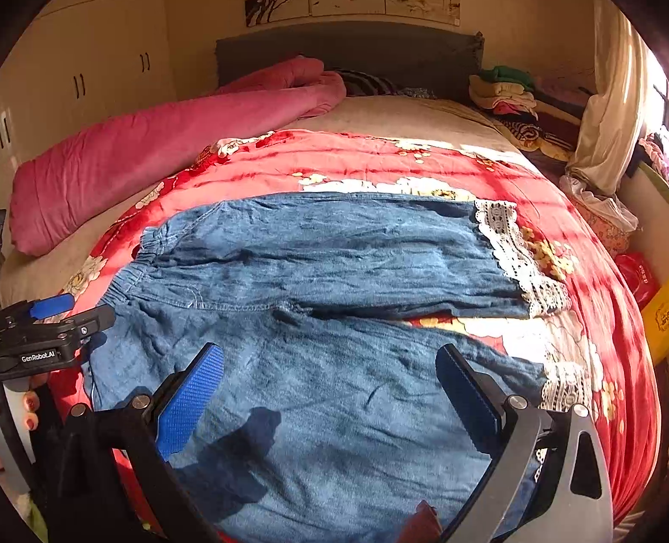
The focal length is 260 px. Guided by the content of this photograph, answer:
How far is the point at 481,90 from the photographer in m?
1.205

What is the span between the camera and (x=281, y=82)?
3.453 feet

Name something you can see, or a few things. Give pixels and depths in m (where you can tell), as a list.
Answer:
- curtain (610, 120)
- red bag (635, 278)
- rolled pink quilt (162, 154): 0.490 m
- red floral blanket (376, 163): 0.465 m

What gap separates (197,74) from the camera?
67.96 inches

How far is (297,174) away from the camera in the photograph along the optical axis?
42.8 centimetres

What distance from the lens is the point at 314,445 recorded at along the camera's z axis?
14.2 cm

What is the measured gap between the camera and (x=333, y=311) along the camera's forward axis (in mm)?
210

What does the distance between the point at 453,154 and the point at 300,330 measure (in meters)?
0.542

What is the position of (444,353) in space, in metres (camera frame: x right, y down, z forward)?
(0.048, 0.036, 0.103)

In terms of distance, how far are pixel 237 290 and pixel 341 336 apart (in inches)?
4.59

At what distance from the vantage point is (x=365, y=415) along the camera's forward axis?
0.514 ft

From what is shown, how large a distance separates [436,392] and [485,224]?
0.260m

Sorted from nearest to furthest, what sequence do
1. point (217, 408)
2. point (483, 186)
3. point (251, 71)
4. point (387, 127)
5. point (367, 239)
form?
point (217, 408) < point (367, 239) < point (483, 186) < point (387, 127) < point (251, 71)

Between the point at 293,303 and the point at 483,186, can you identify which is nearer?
the point at 293,303

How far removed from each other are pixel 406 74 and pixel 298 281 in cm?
188.7

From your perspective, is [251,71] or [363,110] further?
[251,71]

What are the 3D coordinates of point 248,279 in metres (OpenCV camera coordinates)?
(-0.087, 0.008, 0.254)

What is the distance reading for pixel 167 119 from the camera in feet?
1.579
